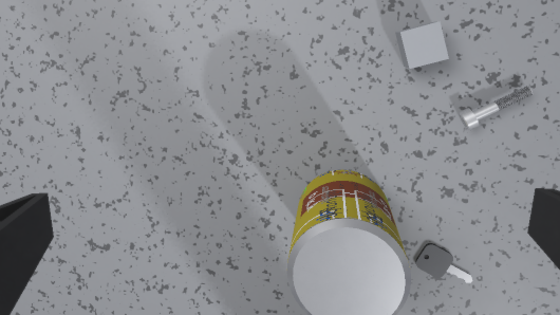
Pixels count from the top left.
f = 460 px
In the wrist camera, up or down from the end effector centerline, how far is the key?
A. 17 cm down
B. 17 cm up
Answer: A.
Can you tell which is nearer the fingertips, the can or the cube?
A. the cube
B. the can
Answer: B.
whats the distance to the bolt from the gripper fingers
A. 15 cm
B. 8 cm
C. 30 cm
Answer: C.
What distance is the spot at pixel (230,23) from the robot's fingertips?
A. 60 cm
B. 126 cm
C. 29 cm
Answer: C.
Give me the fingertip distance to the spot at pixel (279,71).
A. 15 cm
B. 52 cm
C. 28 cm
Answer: C.
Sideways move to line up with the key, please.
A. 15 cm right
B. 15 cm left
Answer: A.
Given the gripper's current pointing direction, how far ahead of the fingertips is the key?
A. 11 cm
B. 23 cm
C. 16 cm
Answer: B.
